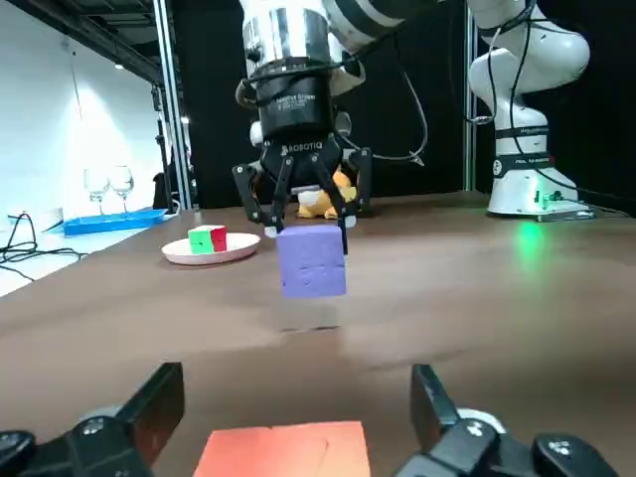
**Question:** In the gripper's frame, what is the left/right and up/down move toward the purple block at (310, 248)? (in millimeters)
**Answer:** The gripper should go 2 millimeters left and 25 millimeters up.

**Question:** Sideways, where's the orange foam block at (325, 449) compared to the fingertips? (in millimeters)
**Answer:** It comes to 11 millimeters right.

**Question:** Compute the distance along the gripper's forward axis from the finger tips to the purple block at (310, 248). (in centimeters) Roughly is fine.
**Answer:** 18 centimeters more.

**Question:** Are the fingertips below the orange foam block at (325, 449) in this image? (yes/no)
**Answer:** No.

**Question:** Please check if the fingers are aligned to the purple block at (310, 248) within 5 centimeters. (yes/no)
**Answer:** Yes.

